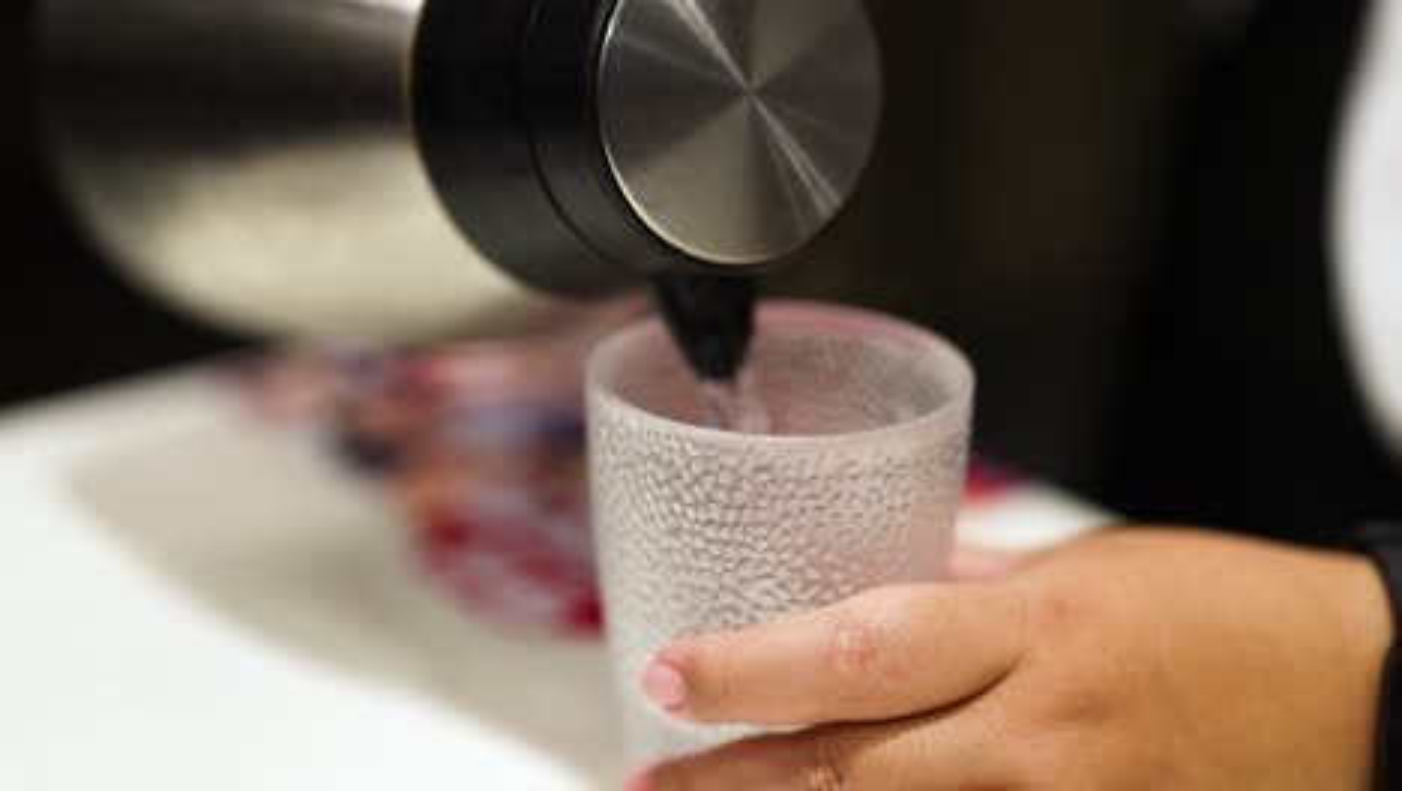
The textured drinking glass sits 16 in from the camera.
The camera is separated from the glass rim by 18 in.
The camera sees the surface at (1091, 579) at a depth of 17 in.
